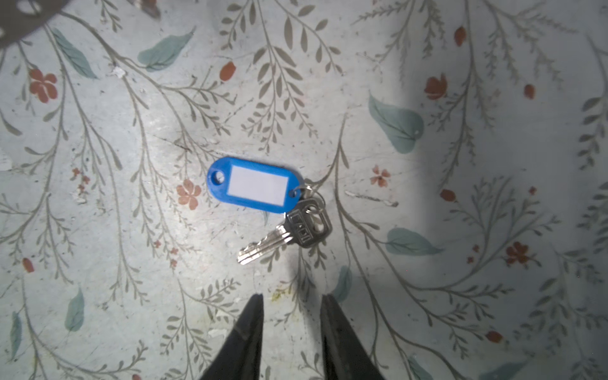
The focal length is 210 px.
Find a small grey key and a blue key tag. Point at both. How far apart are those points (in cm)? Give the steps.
Small grey key: at (305, 228), depth ≈ 11.5 cm
Blue key tag: at (248, 184), depth ≈ 11.0 cm
Offset in the image plane ≈ 3.7 cm
Depth offset = 11.5 - 11.0 = 0.5 cm
Total distance = sqrt(offset in the image plane^2 + depth offset^2) = sqrt(3.7^2 + 0.5^2) = 3.7 cm
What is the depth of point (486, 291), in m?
0.120
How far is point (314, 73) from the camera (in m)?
0.107
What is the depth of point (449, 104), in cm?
10.8
